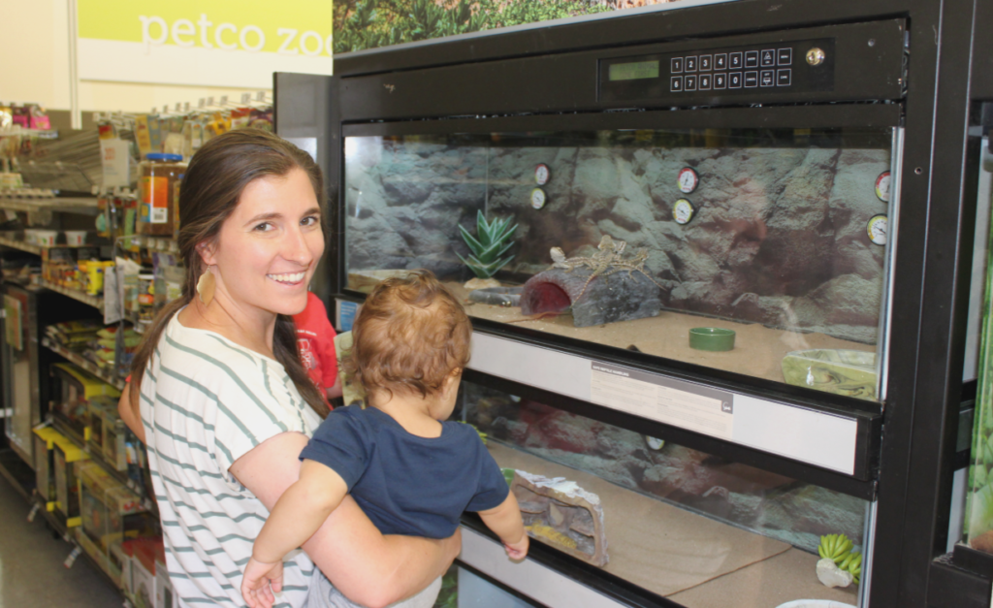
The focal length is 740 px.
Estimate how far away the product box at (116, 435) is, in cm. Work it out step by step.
Edge pixels: (114, 407), (116, 470)
Physical span: about 26.9 cm
Span in pixels = sqrt((116 - 114)^2 + (470 - 407)^2) = 63 px
Depth = focal length * physical span / span in pixels = 740 * 26.9 / 63 = 316.0 cm
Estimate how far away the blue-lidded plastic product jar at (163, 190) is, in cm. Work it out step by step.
Edge pixels: (164, 153), (159, 235)
Physical span: about 28.7 cm
Span in pixels = sqrt((164 - 159)^2 + (235 - 153)^2) = 82 px
Depth = focal length * physical span / span in pixels = 740 * 28.7 / 82 = 259.0 cm
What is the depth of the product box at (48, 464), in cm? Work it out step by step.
Edge pixels: (47, 426), (50, 501)
Physical span: about 39.1 cm
Span in pixels = sqrt((50 - 47)^2 + (501 - 426)^2) = 75 px
Depth = focal length * physical span / span in pixels = 740 * 39.1 / 75 = 385.8 cm
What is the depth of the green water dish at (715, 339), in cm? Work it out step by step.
Edge pixels: (688, 338), (735, 340)
Physical span: about 8.1 cm
Span in pixels = sqrt((735 - 688)^2 + (340 - 338)^2) = 47 px
Depth = focal length * physical span / span in pixels = 740 * 8.1 / 47 = 127.5 cm
